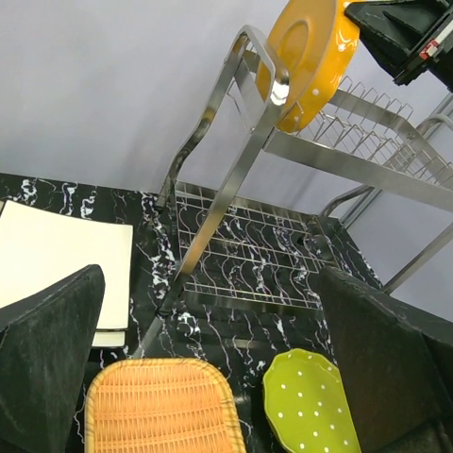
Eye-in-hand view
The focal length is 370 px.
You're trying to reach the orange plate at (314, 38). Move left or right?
Right
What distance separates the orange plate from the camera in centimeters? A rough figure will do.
About 39 centimetres
